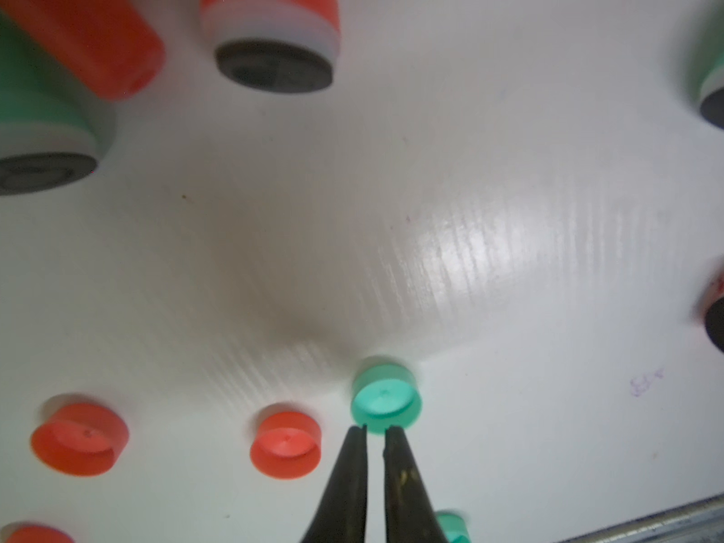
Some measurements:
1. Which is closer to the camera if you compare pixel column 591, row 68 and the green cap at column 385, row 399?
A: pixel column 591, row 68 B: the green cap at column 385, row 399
A
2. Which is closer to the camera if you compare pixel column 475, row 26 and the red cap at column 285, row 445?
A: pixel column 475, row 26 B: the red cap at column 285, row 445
A
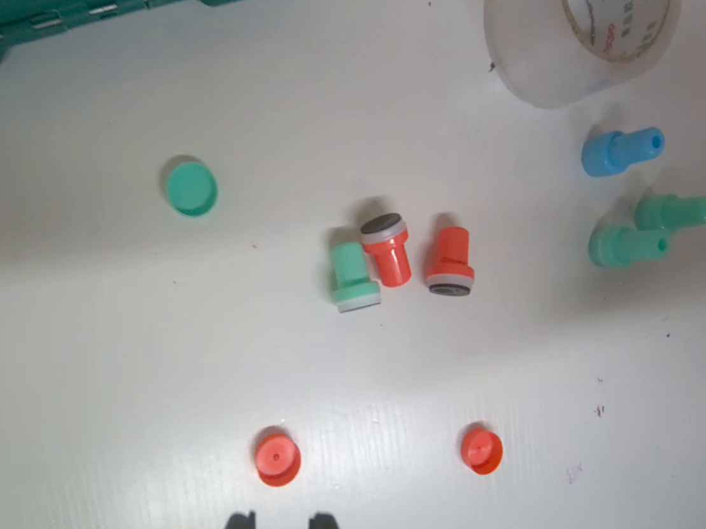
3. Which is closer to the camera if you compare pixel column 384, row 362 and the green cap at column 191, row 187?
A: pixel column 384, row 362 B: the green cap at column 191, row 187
B
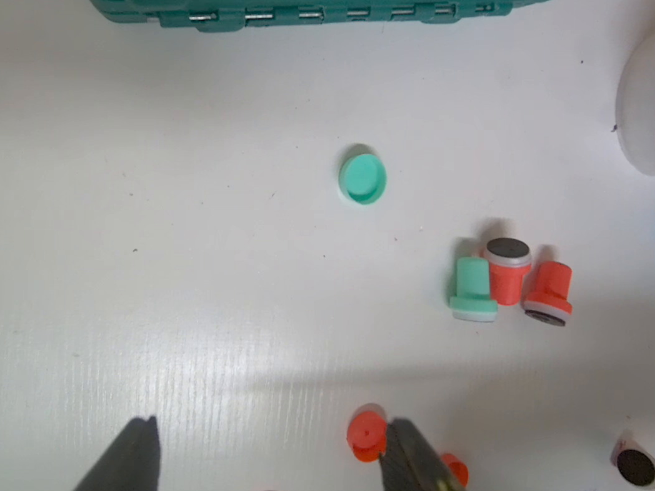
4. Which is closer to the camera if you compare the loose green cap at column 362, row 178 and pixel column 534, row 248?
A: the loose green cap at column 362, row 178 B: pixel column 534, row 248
A
